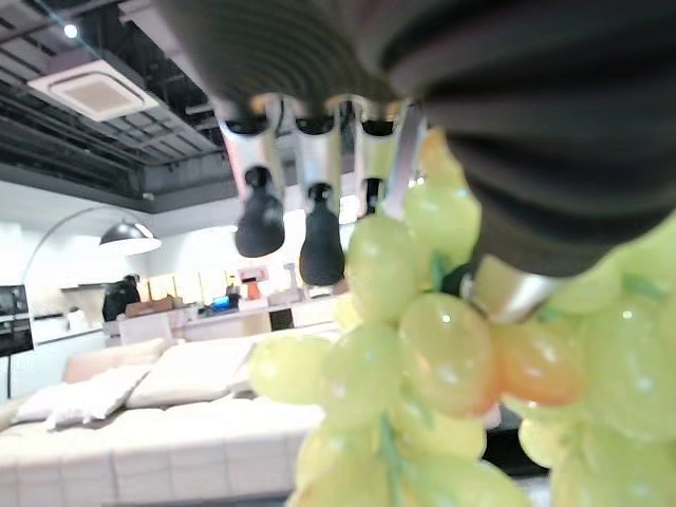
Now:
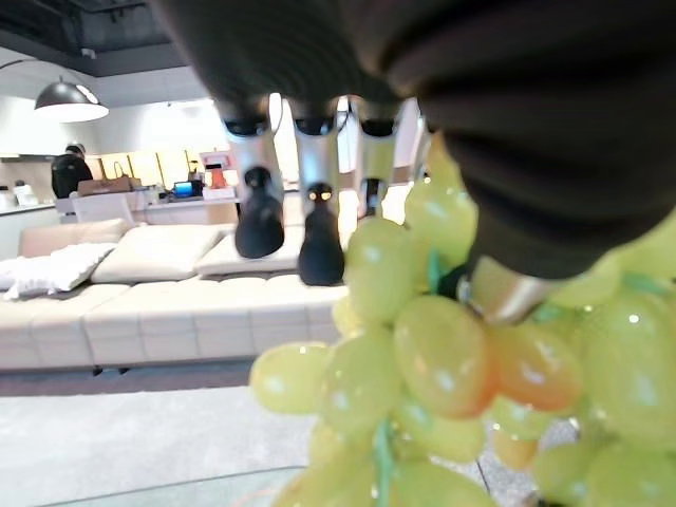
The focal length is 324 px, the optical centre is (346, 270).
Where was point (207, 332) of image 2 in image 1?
[238, 461]
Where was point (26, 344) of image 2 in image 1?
[54, 481]
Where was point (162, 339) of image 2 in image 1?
[190, 472]
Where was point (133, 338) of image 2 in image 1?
[161, 472]
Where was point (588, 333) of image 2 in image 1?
moved
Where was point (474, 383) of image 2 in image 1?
moved
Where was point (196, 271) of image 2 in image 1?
[229, 389]
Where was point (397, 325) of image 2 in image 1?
moved
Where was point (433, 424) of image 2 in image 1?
moved
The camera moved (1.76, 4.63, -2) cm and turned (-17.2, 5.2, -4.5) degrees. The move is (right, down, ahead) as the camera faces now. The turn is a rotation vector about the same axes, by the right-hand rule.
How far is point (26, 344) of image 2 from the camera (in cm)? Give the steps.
In image 1: (54, 481)
Lens distortion: too large to triangulate
Depth by eye ≈ 155.1 cm
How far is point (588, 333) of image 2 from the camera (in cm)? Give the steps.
In image 1: it moved, so can't triangulate
Depth by eye ≈ 9.8 cm
